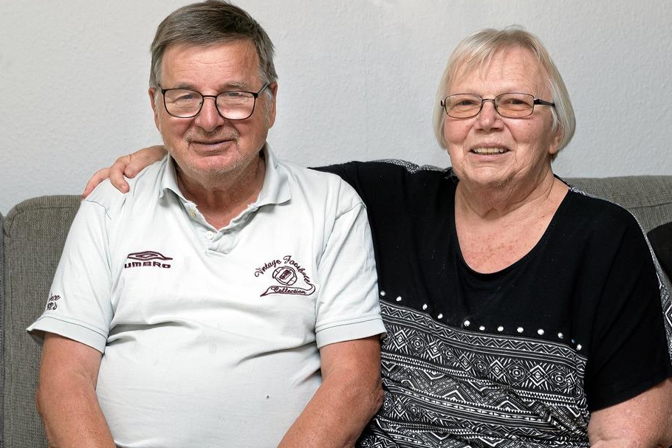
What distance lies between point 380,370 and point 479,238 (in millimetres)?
343

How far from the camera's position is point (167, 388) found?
160 cm

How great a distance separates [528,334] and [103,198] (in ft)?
3.03

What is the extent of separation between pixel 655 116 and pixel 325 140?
0.99 metres

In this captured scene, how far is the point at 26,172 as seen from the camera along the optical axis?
7.48ft

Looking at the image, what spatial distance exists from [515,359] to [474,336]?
0.29ft

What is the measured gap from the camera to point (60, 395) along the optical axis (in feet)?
5.18

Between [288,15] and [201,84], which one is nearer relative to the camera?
[201,84]

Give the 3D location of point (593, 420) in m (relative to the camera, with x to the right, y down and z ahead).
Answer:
(0.48, 0.37, 1.54)

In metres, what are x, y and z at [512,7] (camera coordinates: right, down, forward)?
(0.50, -0.62, 2.34)

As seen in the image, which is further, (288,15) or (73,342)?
(288,15)

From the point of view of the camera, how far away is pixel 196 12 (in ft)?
5.41

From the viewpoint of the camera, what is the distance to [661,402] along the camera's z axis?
58.7 inches

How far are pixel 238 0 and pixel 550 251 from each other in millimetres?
1164

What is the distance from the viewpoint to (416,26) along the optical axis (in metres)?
2.32

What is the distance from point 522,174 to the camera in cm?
162

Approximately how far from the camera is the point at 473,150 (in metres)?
1.66

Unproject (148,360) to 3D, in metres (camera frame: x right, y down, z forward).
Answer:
(-0.37, 0.27, 1.63)

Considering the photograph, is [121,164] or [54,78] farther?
[54,78]

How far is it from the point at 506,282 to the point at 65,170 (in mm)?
1315

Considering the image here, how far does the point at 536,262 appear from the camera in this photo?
158 cm
